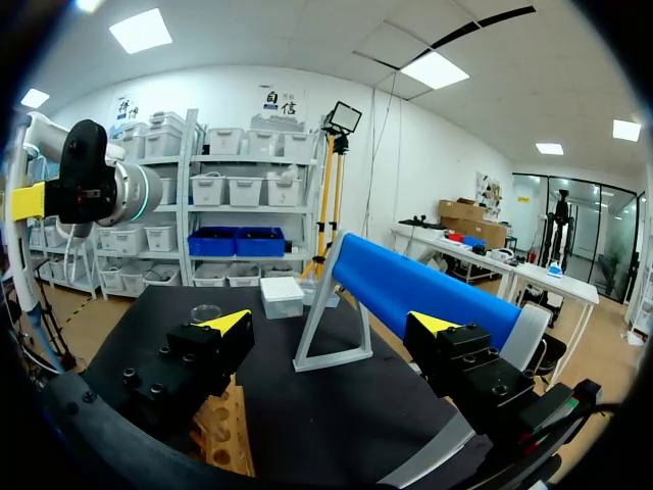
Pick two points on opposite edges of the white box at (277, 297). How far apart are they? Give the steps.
Physical size ≈ 10.9 cm
Endpoints: (262, 299), (304, 295)
Size in the image = √((304 − 262)² + (299 − 295)²) = 42 px
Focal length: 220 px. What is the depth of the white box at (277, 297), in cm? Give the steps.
Distance from the camera = focal length × physical size / size in the image = 220 × 10.9 / 42 = 57.1 cm
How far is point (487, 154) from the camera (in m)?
3.39
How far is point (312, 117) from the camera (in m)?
2.18
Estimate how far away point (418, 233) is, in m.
2.12
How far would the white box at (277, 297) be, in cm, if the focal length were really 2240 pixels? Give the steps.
Distance from the camera = focal length × physical size / size in the image = 2240 × 10.9 / 42 = 581.3 cm
